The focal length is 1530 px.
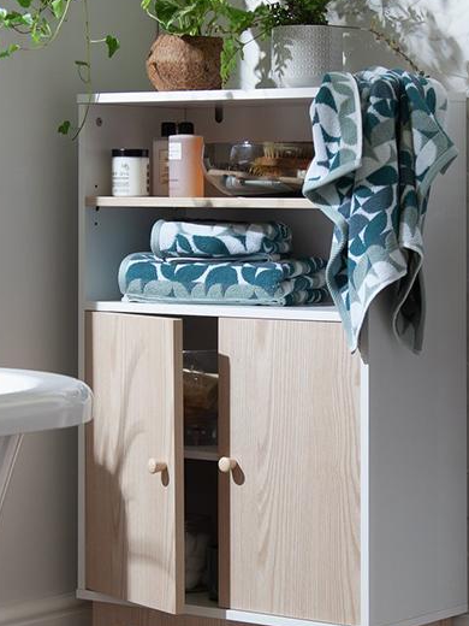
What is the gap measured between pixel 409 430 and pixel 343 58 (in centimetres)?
76

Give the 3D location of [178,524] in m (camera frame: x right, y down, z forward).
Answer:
(-0.11, 0.41, 2.99)

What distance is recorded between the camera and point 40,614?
323cm

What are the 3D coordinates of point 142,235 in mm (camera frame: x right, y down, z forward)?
(-202, -170, 3387)

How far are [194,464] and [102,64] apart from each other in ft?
2.96

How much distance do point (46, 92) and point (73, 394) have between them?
4.38 ft

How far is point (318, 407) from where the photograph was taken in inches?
113

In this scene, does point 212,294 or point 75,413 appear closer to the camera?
point 75,413

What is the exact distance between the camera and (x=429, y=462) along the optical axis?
297 centimetres

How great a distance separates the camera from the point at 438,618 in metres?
2.99

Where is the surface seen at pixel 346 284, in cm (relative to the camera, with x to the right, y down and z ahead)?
(21, -5, 282)

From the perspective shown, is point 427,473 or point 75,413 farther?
point 427,473

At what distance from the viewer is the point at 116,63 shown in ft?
11.3

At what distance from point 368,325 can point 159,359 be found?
45cm

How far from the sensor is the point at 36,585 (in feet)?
10.6

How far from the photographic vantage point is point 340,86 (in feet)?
9.17

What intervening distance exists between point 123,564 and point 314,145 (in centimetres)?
93

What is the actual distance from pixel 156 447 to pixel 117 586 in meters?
0.32

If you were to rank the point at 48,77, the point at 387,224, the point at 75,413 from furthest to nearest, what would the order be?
1. the point at 48,77
2. the point at 387,224
3. the point at 75,413

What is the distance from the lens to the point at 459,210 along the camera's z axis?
3.04m

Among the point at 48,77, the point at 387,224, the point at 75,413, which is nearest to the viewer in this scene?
the point at 75,413

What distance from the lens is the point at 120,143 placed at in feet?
10.9

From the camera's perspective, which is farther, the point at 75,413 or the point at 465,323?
the point at 465,323
